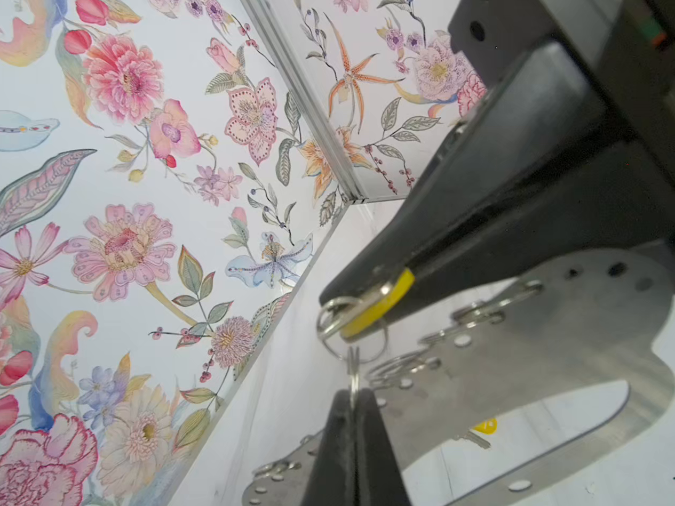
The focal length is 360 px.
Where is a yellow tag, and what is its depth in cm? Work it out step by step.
Position in the image: (404, 281)
Opposite edges: (345, 338), (412, 274)
Span in the image = √((412 - 345)² + (338 - 274)²) = 93 px
Real span ≈ 2.3 cm
Depth = focal length × real span / span in the image = 360 × 2.3 / 93 = 8.9 cm
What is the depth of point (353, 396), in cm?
8.9
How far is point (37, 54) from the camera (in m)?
0.498
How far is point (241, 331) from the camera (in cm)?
72.5
